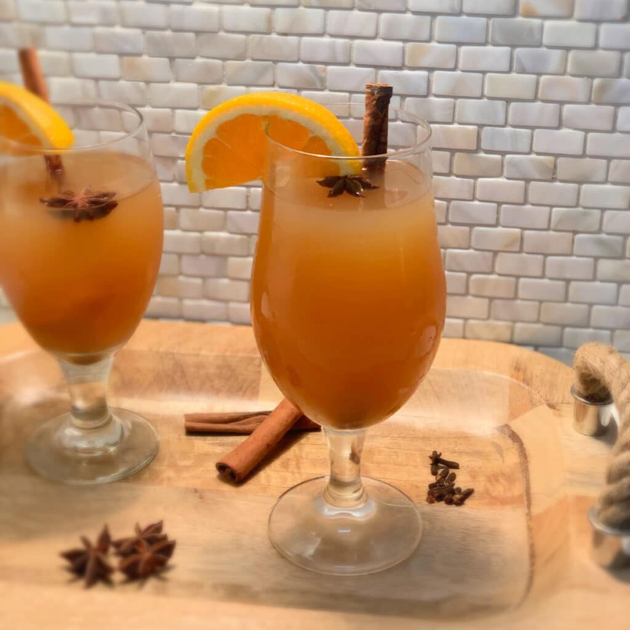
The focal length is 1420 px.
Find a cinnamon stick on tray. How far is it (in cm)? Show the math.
Pixel: (237, 422)
Edges: (184, 422), (320, 427)
Size in the image = √((320 - 184)² + (427 - 422)²) = 136 px
Physical size ≈ 6.6 cm
Distance from the camera = focal length × physical size / size in the image = 1420 × 6.6 / 136 = 68.9 cm
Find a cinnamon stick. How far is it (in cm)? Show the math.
Pixel: (40, 91)
Edges: (26, 47), (59, 179)
Size in the image = √((59 - 26)² + (179 - 47)²) = 136 px
Physical size ≈ 6.0 cm
Distance from the camera = focal length × physical size / size in the image = 1420 × 6.0 / 136 = 62.6 cm
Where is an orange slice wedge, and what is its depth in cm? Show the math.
Pixel: (247, 139)
Edges: (186, 155), (337, 119)
Size in the image = √((337 - 186)² + (155 - 119)²) = 155 px
Physical size ≈ 6.3 cm
Distance from the camera = focal length × physical size / size in the image = 1420 × 6.3 / 155 = 57.7 cm
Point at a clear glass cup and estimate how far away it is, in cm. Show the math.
Pixel: (349, 330)
Edges: (342, 571), (353, 103)
Size in the image = √((353 - 342)² + (571 - 103)²) = 468 px
Physical size ≈ 18.6 cm
Distance from the camera = focal length × physical size / size in the image = 1420 × 18.6 / 468 = 56.4 cm
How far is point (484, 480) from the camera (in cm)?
64.9
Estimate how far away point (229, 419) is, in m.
0.689
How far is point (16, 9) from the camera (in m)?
0.744
